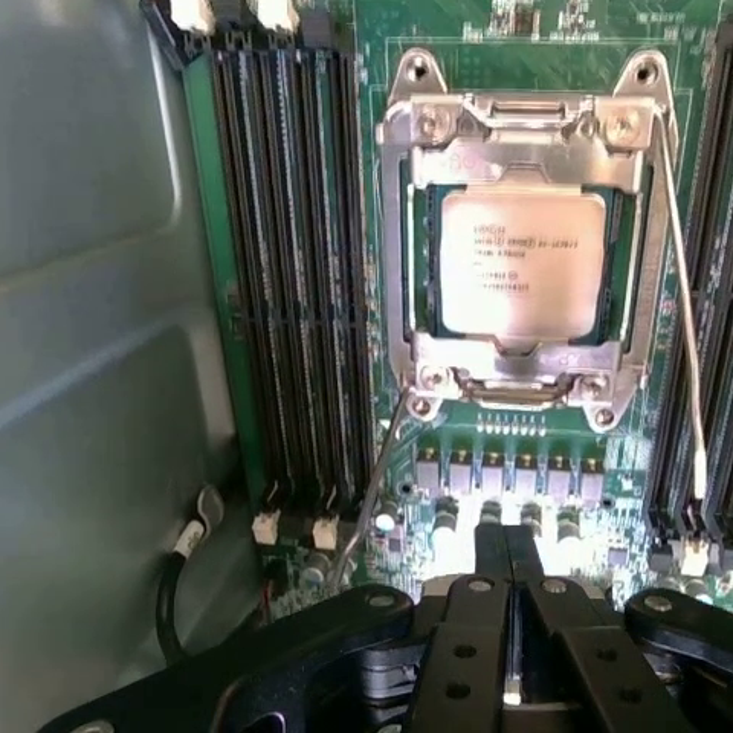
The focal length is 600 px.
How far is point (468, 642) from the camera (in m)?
0.088
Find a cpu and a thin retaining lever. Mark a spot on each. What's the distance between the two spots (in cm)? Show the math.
Cpu: pixel (519, 264), depth ≈ 15.9 cm
Thin retaining lever: pixel (686, 306), depth ≈ 16.1 cm
Difference in the image plane ≈ 4.6 cm
Depth difference = 16.1 - 15.9 = 0.2 cm
Straight-line distance = sqrt(difference in the image plane^2 + depth difference^2) = sqrt(4.6^2 + 0.2^2) = 4.6 cm
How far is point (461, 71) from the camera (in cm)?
14.9
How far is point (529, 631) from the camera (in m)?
0.107
